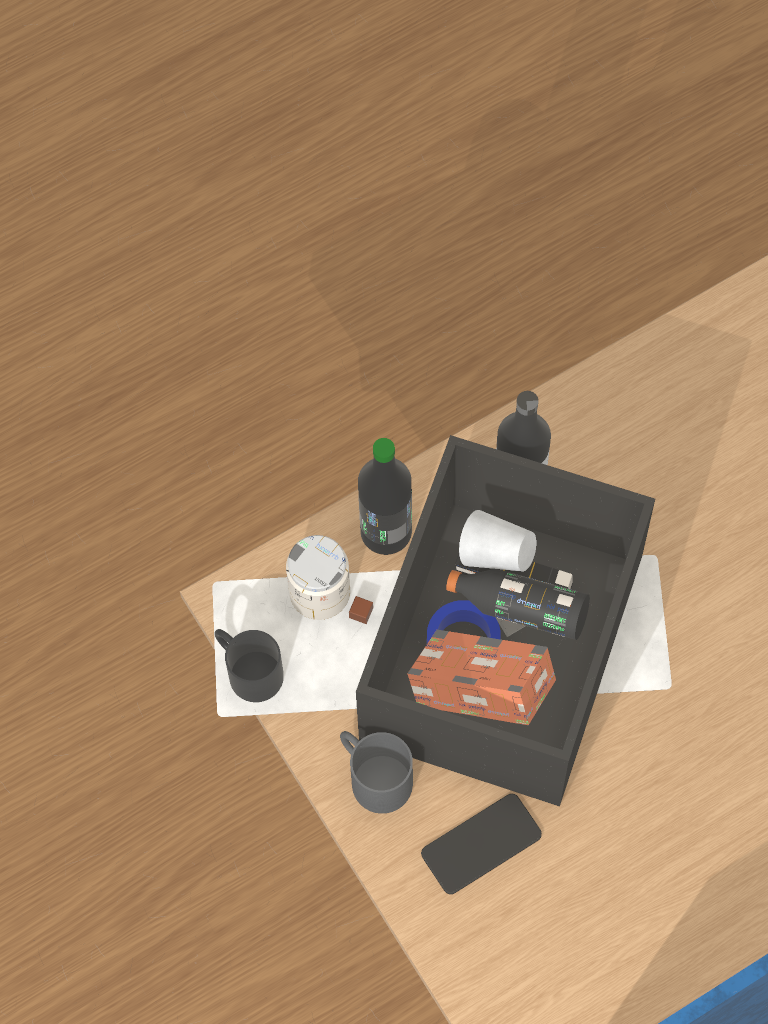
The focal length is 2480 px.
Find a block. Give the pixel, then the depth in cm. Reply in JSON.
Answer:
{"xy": [361, 610], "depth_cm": 359.0}

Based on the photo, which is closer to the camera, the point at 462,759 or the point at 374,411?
the point at 462,759

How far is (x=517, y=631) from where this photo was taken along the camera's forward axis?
3.601 meters

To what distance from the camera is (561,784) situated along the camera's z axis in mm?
3404

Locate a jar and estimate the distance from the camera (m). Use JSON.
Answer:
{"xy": [318, 577], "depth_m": 3.507}

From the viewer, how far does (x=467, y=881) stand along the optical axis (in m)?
3.455

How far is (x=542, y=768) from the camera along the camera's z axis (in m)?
3.368

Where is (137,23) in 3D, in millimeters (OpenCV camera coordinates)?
(-483, -957, 4865)

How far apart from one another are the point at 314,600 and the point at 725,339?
772 mm

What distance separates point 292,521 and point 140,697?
1.381 feet

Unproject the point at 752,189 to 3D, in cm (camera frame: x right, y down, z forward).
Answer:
(69.8, -61.1, 470.7)

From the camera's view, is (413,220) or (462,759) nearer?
(462,759)

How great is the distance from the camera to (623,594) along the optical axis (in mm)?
3389

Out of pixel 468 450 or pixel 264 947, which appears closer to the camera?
pixel 468 450

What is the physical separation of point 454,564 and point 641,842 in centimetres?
49.1

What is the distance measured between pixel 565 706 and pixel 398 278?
1321mm

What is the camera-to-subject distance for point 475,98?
188.61 inches

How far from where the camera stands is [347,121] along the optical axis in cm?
477.4

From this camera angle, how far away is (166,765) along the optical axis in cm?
428.4
